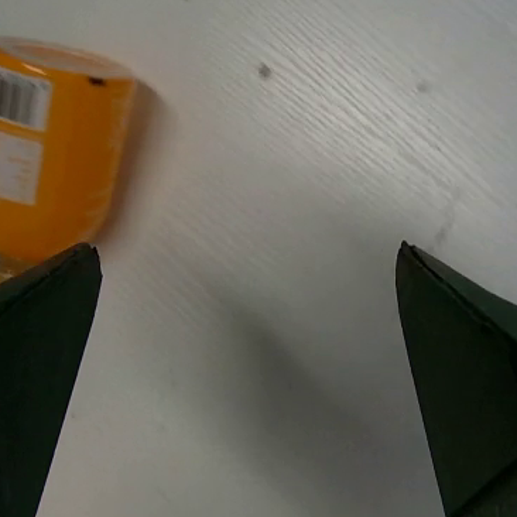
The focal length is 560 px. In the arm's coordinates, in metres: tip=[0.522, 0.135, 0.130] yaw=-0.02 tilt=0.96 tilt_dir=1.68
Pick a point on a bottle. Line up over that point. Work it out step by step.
Bottle: at (51, 109)
Where the gripper would land: (300, 244)
Gap right in the image ~ -0.086 m
Gap up in the image ~ 0.051 m
Image right, in the arm's axes = (cos(yaw), sin(yaw)) = (cos(-0.02), sin(-0.02)) = (1.000, -0.020)
Image up, in the arm's axes = (-sin(yaw), cos(yaw)) = (0.020, 1.000)
Move = gap right * image right + gap up * image up = -0.086 * (1.000, -0.020) + 0.051 * (0.020, 1.000) = (-0.085, 0.053) m
Target = tip + move = (0.522, 0.135) + (-0.085, 0.053) = (0.437, 0.188) m
Distance to move = sqrt((-0.085)**2 + 0.053**2) = 0.100 m
Lined up already (within 0.02 m)? 0.100 >= 0.02, so no
